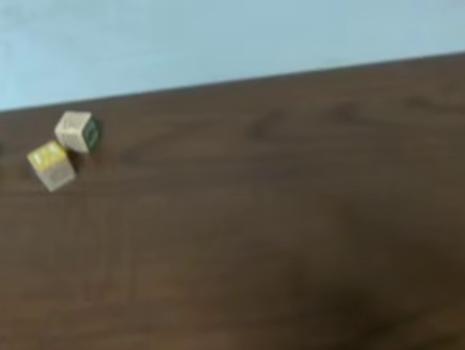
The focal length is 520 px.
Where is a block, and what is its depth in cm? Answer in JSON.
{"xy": [48, 161], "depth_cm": 49.4}
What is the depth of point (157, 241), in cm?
45.3
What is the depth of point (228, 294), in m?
0.411
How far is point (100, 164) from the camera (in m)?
0.527
